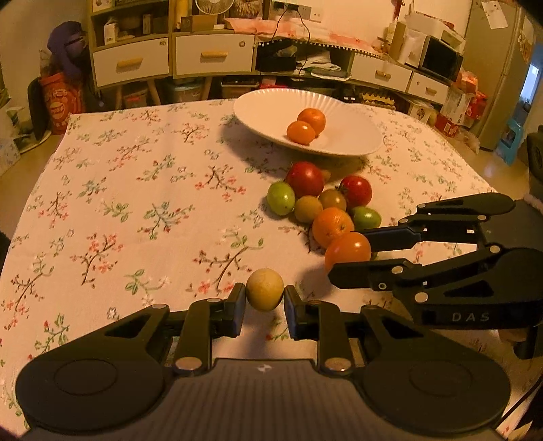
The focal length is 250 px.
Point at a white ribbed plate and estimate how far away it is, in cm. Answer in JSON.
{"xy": [266, 111], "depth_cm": 34.7}
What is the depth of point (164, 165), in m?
0.272
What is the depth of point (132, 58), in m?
0.797
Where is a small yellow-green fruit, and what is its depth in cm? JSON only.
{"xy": [264, 285], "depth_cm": 14.9}
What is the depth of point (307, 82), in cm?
114.4
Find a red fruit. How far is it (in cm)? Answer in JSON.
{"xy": [306, 179], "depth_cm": 24.3}
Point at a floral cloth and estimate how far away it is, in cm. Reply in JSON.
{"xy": [146, 209], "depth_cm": 22.8}
